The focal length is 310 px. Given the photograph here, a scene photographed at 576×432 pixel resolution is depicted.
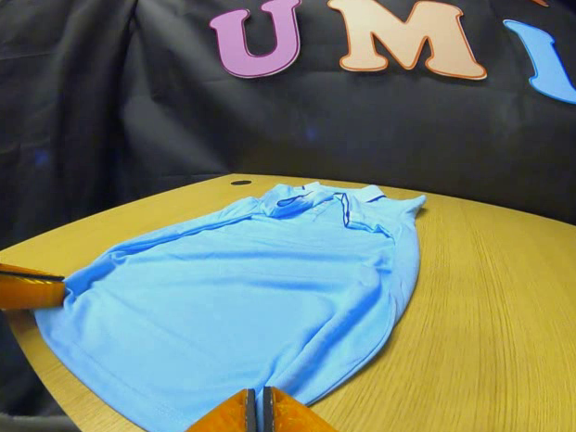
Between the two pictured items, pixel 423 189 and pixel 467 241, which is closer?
pixel 467 241

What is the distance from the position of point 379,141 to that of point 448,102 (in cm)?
22.7

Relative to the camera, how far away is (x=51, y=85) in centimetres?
54.7

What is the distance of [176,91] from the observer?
890 mm

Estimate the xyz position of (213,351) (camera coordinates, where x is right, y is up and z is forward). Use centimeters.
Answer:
(-5.3, -11.0, 18.8)

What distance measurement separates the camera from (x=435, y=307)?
0.233 metres

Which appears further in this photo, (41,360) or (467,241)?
(467,241)

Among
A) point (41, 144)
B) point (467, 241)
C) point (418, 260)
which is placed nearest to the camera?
point (418, 260)

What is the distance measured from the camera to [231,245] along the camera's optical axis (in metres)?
0.375

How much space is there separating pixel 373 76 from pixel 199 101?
0.537m

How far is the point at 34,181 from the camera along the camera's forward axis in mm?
617

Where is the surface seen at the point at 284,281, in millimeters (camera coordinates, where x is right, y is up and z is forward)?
(-3, -72, 284)

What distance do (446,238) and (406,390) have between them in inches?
12.05

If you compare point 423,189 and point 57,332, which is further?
point 423,189

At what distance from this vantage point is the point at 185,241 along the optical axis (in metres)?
0.393

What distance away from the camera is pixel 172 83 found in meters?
0.884

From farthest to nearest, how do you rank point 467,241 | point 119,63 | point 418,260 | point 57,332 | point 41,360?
point 119,63 → point 467,241 → point 418,260 → point 57,332 → point 41,360

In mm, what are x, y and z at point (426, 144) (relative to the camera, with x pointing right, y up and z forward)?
(347, 218, 675)

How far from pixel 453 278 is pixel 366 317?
0.430 feet

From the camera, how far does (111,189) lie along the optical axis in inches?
36.11

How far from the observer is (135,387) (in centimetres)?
14.6

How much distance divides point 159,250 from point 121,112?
2.812 ft

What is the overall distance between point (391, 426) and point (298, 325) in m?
0.118
